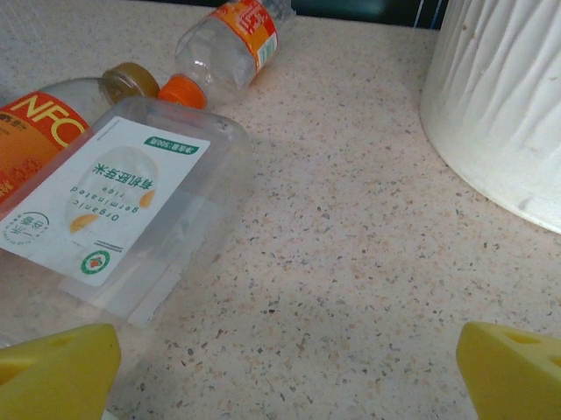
Q: Checking: how far is the white-labelled bottle seen at (131, 210) from my camera right now?
(A) 149 millimeters (B) 293 millimeters
A: (A)
Q: Checking: how far is pixel (301, 346) from my camera right now?
(A) 91 millimeters (B) 164 millimeters
A: (B)
Q: Checking: how far is the bin seen at (500, 96) from my camera right now?
(A) 1110 millimeters (B) 603 millimeters (C) 178 millimeters (D) 327 millimeters
A: (C)
Q: Checking: how far is pixel (392, 249) from my camera right now?
(A) 197 millimeters (B) 933 millimeters (C) 429 millimeters (D) 91 millimeters
A: (A)
Q: Checking: how far is pixel (246, 38) from my camera right now?
(A) 549 millimeters (B) 265 millimeters (C) 61 millimeters (D) 128 millimeters
A: (B)
Q: Checking: how far is pixel (482, 358) from my camera right now?
(A) 172 millimeters (B) 83 millimeters (C) 357 millimeters (D) 740 millimeters
A: (B)
